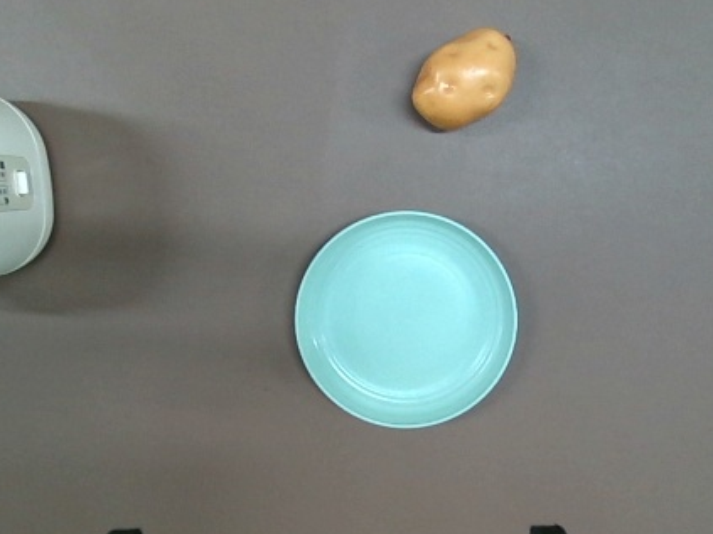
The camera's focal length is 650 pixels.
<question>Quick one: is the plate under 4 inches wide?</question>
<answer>nope</answer>
